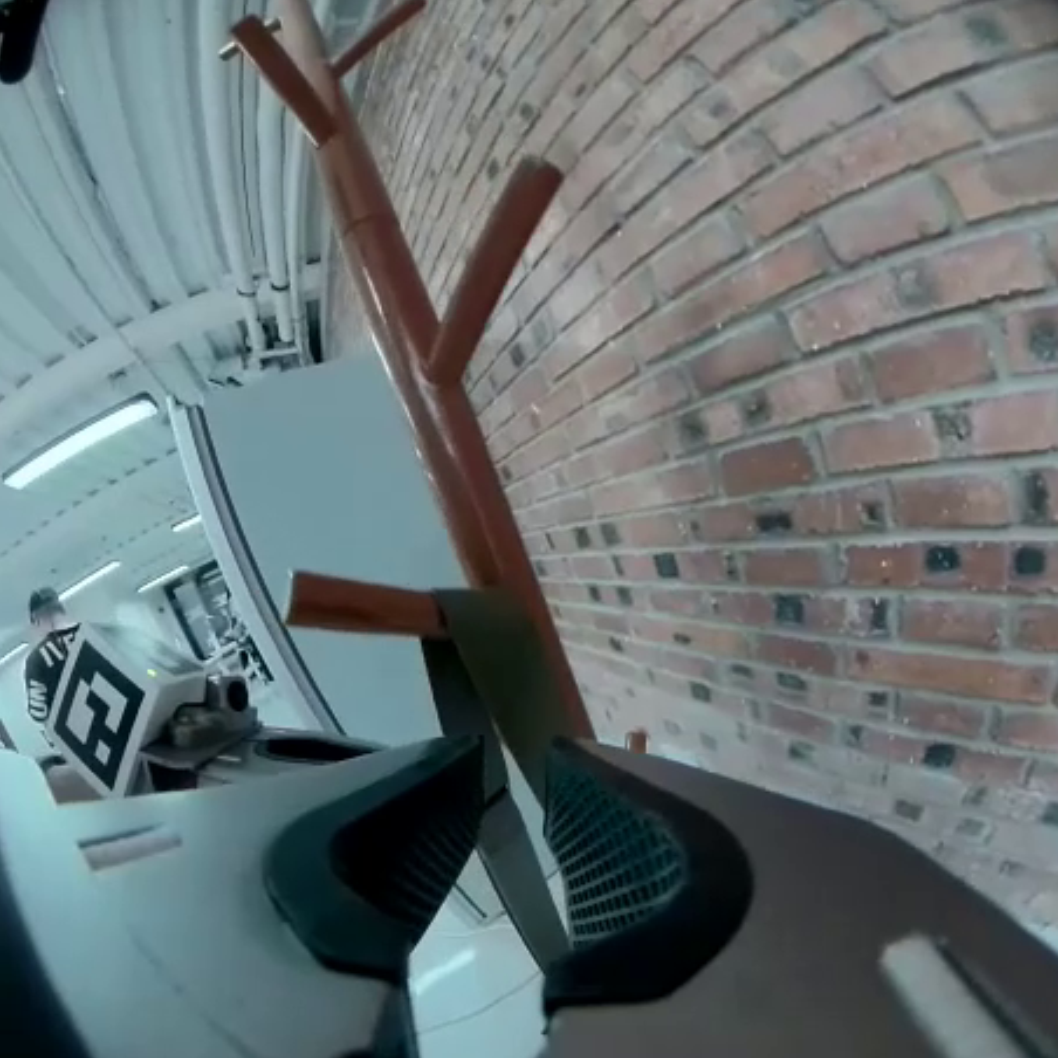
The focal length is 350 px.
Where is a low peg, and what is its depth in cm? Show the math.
Location: (361, 607)
Edge pixels: (291, 599), (442, 614)
Apparent span = sqrt((442 - 291)**2 + (614 - 599)**2) = 152 px
True span ~ 4.9 cm
Depth = focal length * true span / apparent span = 350 * 4.9 / 152 = 11.3 cm
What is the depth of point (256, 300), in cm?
121.6
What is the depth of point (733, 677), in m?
0.476
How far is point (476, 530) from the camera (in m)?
0.151
